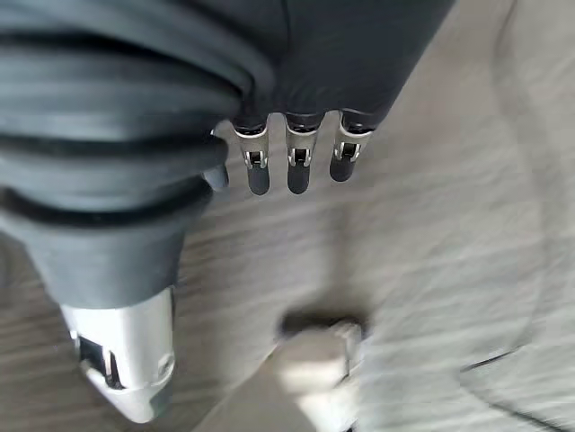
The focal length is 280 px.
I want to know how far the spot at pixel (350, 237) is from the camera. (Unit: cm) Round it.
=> 56 cm
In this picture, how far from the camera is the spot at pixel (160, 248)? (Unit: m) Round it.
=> 0.07 m
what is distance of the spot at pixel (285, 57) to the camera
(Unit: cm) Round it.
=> 7 cm
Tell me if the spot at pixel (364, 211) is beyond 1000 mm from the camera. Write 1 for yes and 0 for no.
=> 0
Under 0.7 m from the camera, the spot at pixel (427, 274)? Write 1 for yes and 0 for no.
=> 1
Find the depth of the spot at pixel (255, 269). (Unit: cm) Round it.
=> 59 cm
